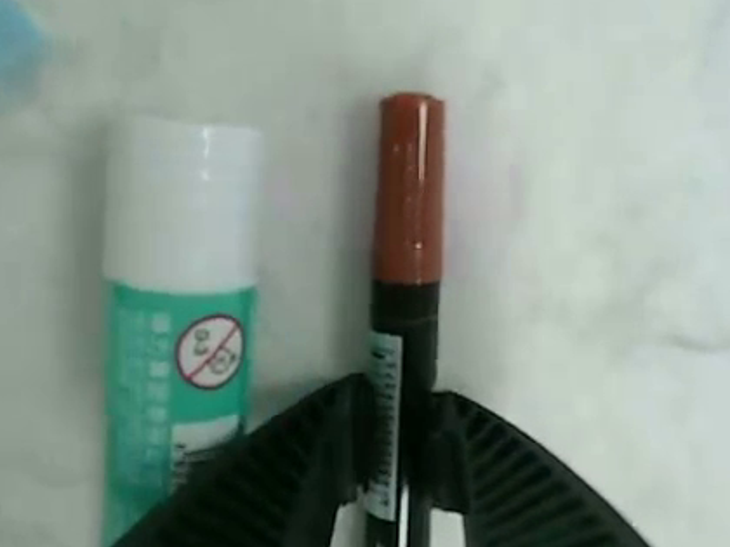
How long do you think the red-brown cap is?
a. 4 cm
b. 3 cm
b.
